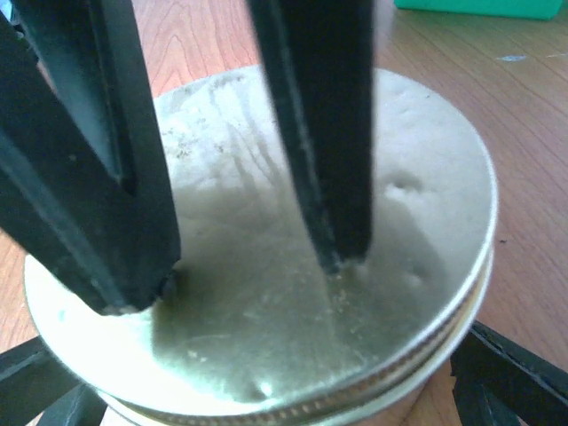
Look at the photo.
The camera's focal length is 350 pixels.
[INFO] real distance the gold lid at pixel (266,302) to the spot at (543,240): 116 millimeters
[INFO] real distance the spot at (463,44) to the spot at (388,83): 175 millimeters
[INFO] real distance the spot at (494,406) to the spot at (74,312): 79 millimeters
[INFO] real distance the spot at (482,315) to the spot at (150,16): 369 millimeters
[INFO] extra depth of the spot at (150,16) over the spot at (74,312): 286 millimeters
